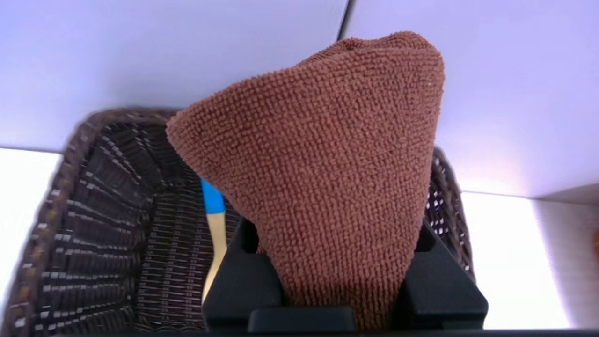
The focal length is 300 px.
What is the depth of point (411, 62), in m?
0.068
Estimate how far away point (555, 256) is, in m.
0.349
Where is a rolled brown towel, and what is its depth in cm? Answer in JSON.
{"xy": [327, 164], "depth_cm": 6.7}
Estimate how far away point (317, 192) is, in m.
0.068
